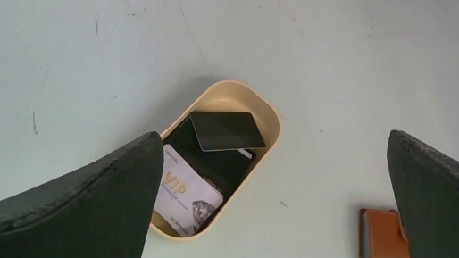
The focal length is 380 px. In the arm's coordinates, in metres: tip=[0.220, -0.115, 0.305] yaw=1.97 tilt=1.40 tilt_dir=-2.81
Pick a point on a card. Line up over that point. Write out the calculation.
Card: pixel (188, 200)
Where the gripper would land: (184, 237)
Gap right in the picture ≈ 0.002 m
Gap up in the picture ≈ 0.039 m
Picture right, in the arm's axes = (cos(yaw), sin(yaw)) = (cos(1.97), sin(1.97)) = (-0.389, 0.921)
Picture up, in the arm's axes = (-sin(yaw), cos(yaw)) = (-0.921, -0.389)
Move = gap right × picture right + gap up × picture up = 0.002 × (-0.389, 0.921) + 0.039 × (-0.921, -0.389) = (-0.037, -0.013) m
Target = tip + move = (0.220, -0.115) + (-0.037, -0.013) = (0.183, -0.128) m
Length of the move = √((-0.037)² + (-0.013)²) = 0.039 m
Lined up before moving (within 0.02 m)? 0.039 ≥ 0.02, so no
